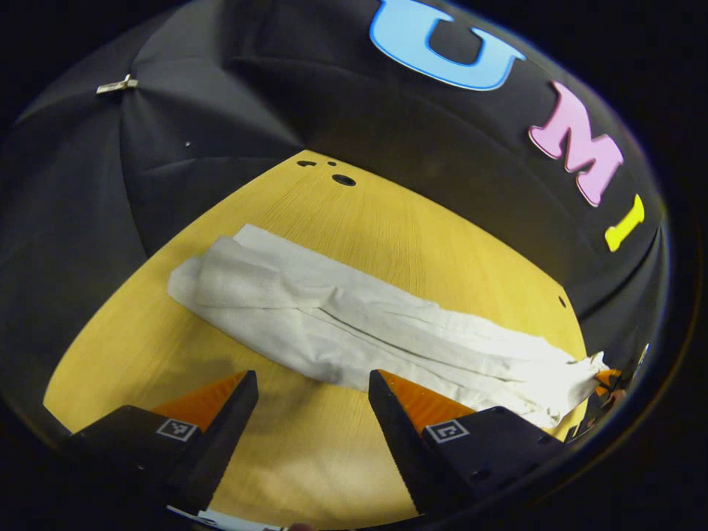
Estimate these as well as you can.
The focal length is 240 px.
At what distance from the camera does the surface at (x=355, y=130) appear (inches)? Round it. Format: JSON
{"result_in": 16}
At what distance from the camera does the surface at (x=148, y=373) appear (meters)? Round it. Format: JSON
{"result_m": 0.10}
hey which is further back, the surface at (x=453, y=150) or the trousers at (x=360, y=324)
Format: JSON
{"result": "surface at (x=453, y=150)"}
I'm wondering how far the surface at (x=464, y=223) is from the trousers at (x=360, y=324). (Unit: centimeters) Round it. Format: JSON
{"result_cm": 46}
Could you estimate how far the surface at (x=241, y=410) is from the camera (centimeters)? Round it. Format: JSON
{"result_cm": 9}
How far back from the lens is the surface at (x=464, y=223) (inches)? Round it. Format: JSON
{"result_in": 21}
